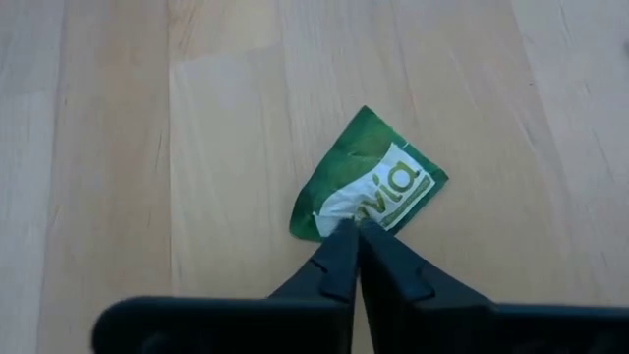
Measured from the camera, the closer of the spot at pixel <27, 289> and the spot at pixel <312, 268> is the spot at pixel <312, 268>.
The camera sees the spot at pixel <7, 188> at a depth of 13.5 cm.
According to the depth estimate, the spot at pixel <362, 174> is 11.2 cm from the camera.
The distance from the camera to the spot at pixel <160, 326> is 3.6 cm.
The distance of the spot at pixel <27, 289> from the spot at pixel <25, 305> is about 0.6 cm.
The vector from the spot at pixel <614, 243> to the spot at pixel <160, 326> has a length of 14.6 cm.
